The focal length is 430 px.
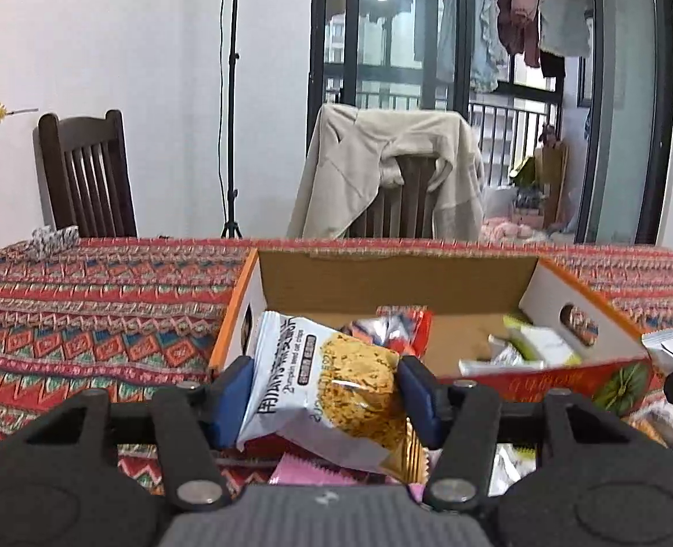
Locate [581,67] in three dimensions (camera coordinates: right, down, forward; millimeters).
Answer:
(2240, -1845, 3165)

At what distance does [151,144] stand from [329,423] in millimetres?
1549

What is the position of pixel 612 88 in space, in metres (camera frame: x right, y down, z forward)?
(1.663, -1.091, 2.047)

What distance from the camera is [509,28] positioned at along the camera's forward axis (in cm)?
267.4

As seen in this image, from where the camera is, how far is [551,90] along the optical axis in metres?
3.576

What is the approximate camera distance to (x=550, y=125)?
3.742 m

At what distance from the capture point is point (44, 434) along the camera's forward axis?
0.072 meters

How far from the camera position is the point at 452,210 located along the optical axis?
1251 millimetres

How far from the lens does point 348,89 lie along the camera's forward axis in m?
1.940

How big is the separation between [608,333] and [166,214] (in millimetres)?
1649

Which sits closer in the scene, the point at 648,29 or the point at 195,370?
the point at 195,370

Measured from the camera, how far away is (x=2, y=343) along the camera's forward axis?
34.7cm

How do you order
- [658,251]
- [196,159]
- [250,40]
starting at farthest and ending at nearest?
[196,159]
[250,40]
[658,251]

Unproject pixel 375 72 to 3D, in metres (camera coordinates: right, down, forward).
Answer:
(0.199, -1.001, 2.000)

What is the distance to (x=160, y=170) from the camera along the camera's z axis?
1550mm

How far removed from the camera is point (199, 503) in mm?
57

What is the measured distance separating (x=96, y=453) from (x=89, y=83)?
3.740ft

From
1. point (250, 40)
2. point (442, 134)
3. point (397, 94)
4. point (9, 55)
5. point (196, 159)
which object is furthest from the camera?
point (397, 94)

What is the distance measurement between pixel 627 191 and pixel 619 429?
296.1 centimetres

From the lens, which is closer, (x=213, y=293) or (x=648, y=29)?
(x=213, y=293)

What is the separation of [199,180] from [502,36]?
2411 mm

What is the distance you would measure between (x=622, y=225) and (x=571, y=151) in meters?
1.312

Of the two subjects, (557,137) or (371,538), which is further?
(557,137)
